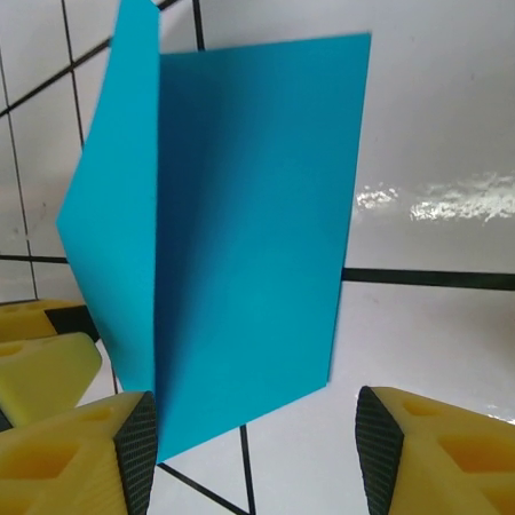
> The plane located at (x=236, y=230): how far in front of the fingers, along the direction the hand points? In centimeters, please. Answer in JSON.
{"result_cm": 7.3}
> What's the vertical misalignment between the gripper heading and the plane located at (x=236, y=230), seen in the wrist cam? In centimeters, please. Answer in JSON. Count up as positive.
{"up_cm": 0.8}
